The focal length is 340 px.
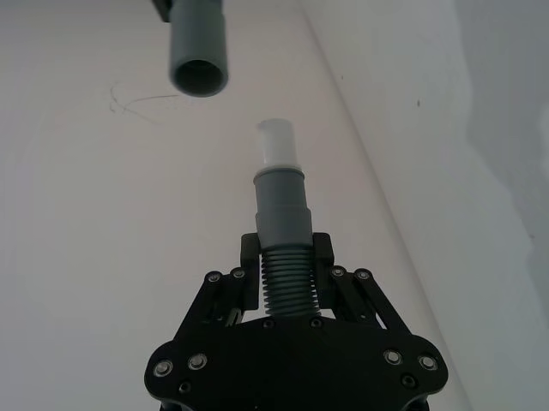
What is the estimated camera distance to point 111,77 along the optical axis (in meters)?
0.56

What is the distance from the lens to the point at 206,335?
10.7 cm

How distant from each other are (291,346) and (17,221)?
1.715ft

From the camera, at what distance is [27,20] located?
1.964 ft

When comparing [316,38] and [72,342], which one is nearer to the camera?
[72,342]

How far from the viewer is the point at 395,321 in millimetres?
118

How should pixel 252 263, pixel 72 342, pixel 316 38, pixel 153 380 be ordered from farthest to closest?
pixel 316 38, pixel 72 342, pixel 252 263, pixel 153 380

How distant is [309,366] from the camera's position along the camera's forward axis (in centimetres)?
9.5

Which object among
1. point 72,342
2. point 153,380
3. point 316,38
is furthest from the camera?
point 316,38

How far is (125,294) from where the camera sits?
44.1 centimetres

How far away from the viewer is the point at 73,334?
16.69 inches

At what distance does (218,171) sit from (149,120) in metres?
0.15

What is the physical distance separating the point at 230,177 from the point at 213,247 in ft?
0.35

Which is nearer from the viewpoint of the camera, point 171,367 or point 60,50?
point 171,367

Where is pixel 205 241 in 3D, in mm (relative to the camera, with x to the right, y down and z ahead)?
(-90, 46, 447)

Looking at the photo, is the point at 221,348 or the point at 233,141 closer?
the point at 221,348

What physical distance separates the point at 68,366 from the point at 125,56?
0.49 m

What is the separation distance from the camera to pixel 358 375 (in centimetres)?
9.2

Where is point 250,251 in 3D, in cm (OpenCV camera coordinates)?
(-1.1, 2.1, 15.8)

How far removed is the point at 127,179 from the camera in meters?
0.50

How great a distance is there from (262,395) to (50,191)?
517 mm

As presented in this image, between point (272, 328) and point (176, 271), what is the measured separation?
0.36 metres

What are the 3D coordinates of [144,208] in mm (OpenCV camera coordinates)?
(-184, 2, 481)
